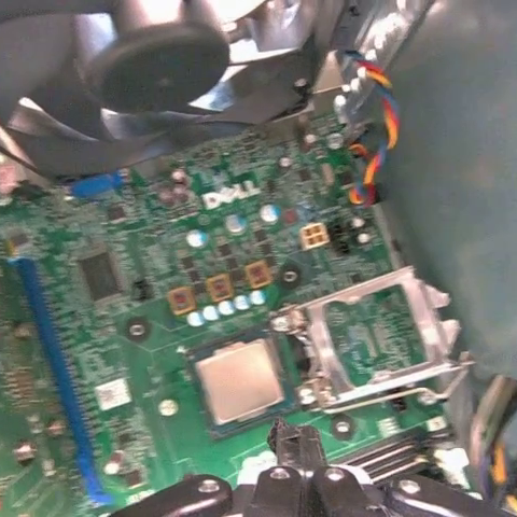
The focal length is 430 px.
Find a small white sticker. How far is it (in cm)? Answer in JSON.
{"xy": [111, 394], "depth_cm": 19.5}
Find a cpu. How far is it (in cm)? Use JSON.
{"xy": [238, 382], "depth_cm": 19.4}
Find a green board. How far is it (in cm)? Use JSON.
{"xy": [141, 269], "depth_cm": 20.0}
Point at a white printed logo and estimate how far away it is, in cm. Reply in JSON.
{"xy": [224, 198], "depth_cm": 20.6}
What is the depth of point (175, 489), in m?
0.089
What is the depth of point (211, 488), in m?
0.089
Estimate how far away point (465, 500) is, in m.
0.085
